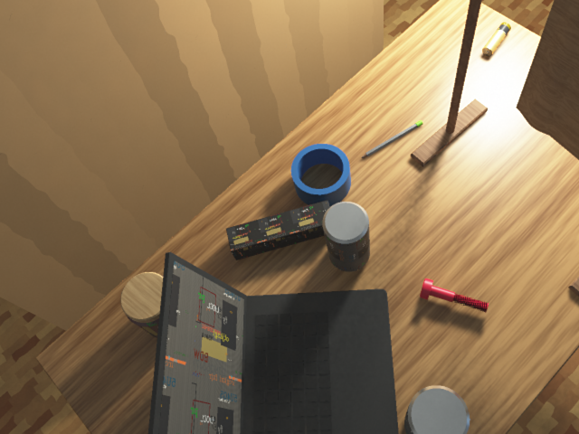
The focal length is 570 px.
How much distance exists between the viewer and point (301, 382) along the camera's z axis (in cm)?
82.3

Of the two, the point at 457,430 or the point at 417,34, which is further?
the point at 417,34

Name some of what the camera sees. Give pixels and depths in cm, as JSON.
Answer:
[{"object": "can", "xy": [346, 236], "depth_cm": 79.3}, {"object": "bolt", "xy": [450, 296], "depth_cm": 83.6}, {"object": "pencil", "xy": [393, 138], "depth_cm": 98.3}]

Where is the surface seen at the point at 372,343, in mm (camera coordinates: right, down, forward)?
(121, 185, 834)

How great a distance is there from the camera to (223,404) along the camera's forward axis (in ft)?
2.534

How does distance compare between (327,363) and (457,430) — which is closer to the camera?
(457,430)

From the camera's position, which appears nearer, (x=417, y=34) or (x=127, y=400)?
(x=127, y=400)

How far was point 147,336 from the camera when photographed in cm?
90.0

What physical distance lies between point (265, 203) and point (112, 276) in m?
0.488

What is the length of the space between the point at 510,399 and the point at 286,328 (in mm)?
332

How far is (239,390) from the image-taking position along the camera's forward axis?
81.8 cm

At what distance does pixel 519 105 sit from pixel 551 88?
0.079m

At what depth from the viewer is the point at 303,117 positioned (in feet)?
4.686

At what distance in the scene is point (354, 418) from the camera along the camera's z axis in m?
0.793

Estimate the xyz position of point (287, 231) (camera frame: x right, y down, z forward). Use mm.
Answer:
(-4, 23, 899)

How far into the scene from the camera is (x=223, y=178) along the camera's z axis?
1342 mm

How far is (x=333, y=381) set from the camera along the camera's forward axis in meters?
0.819

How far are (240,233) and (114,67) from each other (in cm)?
32.9
